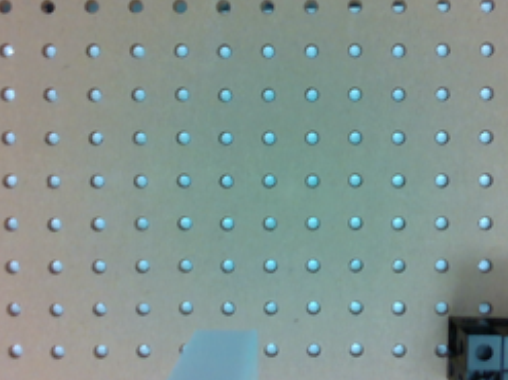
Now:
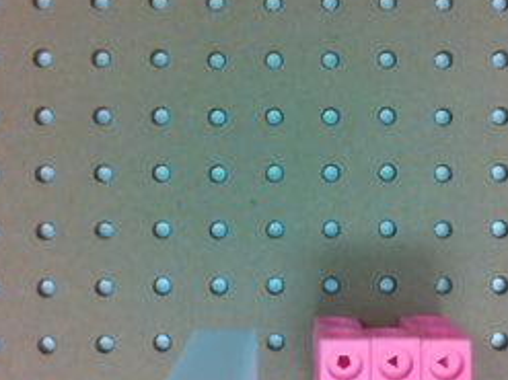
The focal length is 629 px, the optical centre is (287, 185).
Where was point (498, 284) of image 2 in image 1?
out of view
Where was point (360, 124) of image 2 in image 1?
[166, 356]
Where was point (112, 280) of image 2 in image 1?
out of view
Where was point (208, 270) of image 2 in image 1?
out of view
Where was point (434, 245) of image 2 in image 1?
out of view
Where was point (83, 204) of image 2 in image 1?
out of view
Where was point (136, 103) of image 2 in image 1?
out of view
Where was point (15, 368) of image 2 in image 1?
out of view
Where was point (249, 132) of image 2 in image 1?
[82, 363]
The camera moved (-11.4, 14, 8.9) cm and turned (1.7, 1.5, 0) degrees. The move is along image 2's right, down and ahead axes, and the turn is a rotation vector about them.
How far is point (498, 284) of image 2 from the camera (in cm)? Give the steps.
In image 1: out of view, so can't triangulate
Depth ≈ 28.7 cm
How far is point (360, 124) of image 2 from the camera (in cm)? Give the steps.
In image 1: (166, 356)
Lens distortion: small
Without the rotation = (166, 356) rotated by (-1.7, -1.5, 0) degrees = (148, 377)
Parallax in y = 377 - 124 = 253 px
Pixels from centre = 377 - 185 = 192 px
Depth = (focal length × move down - pixels from centre × move ahead) / parallax = (629 × 14 - 192 × 8.9) / 253 = (8806 - 1708.8) / 253 = 7097.2 / 253 = 28.1 cm
